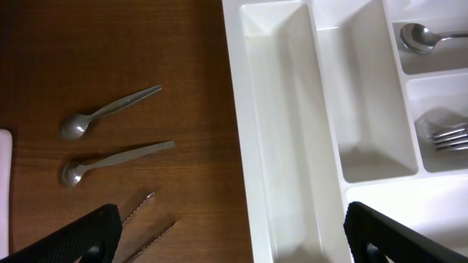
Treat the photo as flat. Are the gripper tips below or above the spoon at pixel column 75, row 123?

Below

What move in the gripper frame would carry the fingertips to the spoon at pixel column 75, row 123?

Left 18 cm; down 4 cm; forward 17 cm

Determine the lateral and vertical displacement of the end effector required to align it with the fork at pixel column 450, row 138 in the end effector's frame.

Right 26 cm; down 6 cm

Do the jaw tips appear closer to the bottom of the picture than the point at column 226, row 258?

No

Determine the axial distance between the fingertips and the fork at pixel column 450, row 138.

Around 18 cm

